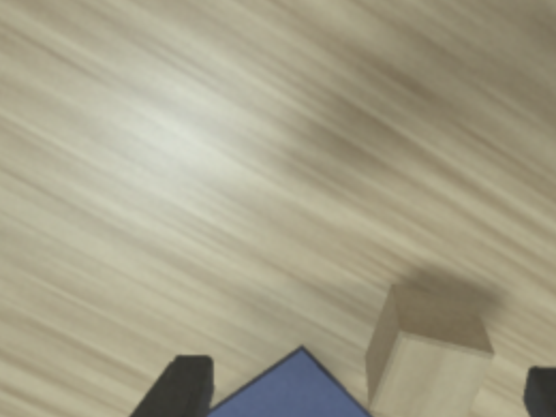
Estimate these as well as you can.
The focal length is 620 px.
The estimated depth of the spot at pixel (129, 144) from the camera is 188 millimeters.
The distance from the camera to the cube at (426, 358) is 175 millimeters.
The extra depth of the spot at pixel (244, 309) over the spot at pixel (490, 351) is 33 millimeters.
The spot at pixel (390, 319) lies at roughly 187 millimeters from the camera.
By my estimate, the spot at pixel (9, 229) is 203 millimeters from the camera.
Looking through the camera, the spot at pixel (223, 223) is about 196 millimeters away.
